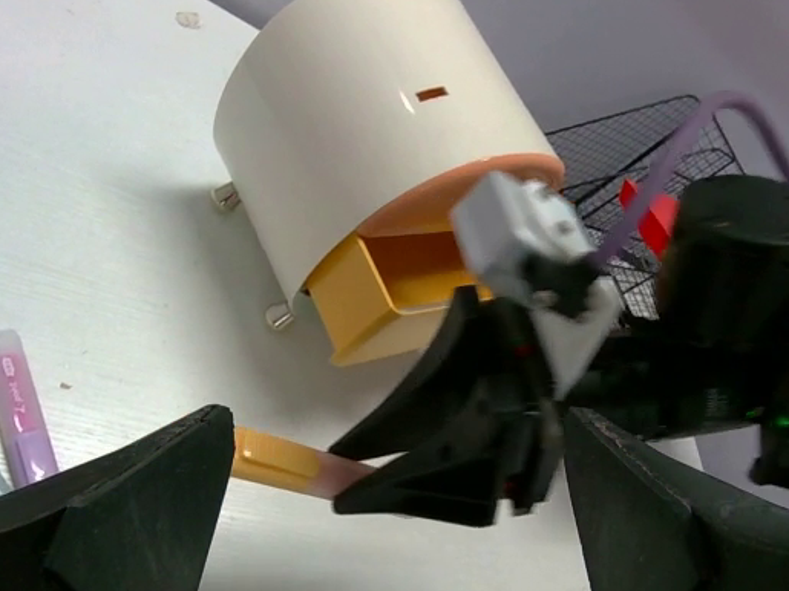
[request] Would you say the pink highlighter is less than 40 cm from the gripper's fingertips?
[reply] Yep.
